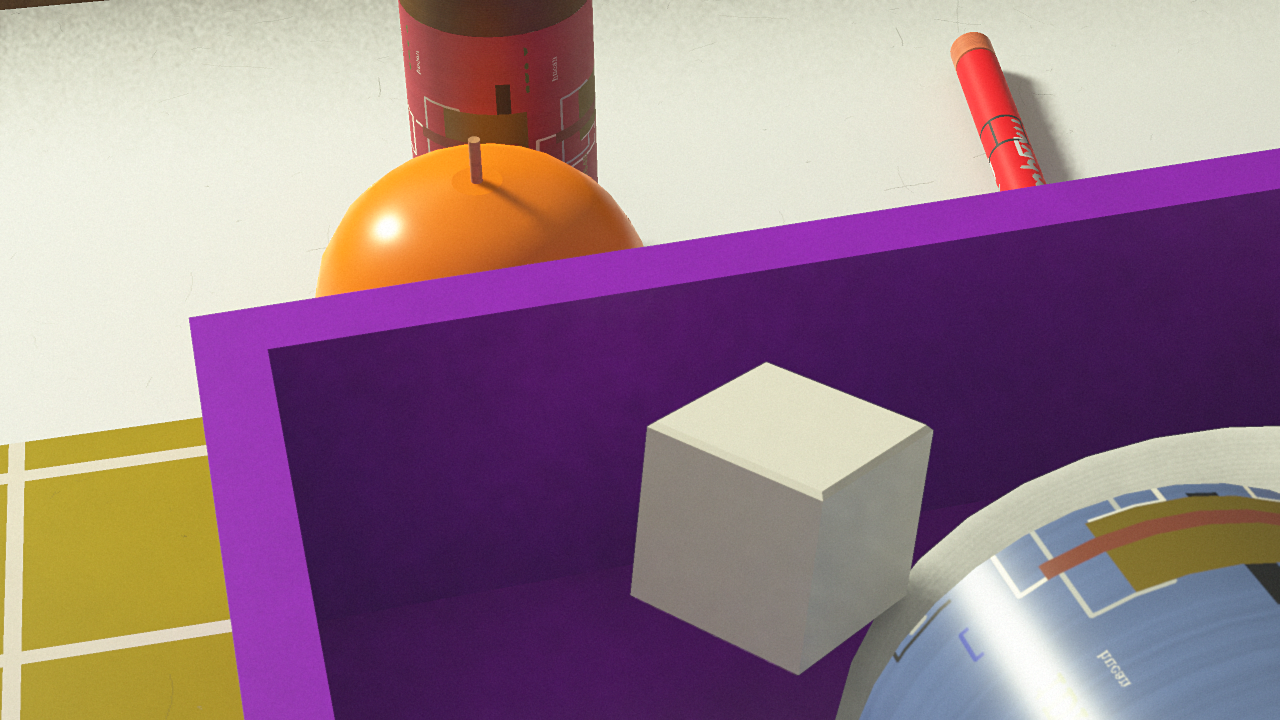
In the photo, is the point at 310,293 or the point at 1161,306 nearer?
the point at 1161,306

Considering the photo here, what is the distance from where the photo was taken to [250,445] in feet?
1.25

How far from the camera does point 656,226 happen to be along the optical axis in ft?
1.84

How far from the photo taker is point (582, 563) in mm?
456

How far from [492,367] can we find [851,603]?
0.297 feet

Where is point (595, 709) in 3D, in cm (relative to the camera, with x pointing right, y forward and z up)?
(-0.9, 42.8, -6.9)

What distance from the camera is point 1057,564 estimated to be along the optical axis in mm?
281

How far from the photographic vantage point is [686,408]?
367 millimetres

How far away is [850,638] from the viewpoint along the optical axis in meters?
0.44

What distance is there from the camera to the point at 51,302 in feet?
1.77

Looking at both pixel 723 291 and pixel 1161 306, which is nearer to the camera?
pixel 723 291

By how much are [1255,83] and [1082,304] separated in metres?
0.20

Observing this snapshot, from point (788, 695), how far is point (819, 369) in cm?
6.5

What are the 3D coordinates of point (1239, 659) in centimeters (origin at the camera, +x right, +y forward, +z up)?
(7.1, 25.9, -3.5)

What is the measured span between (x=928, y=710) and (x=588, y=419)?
0.16 m

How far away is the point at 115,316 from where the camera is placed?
534 mm

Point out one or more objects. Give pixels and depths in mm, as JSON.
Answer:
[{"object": "marker", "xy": [995, 113], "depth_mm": 578}]

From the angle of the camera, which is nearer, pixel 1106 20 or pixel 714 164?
pixel 714 164
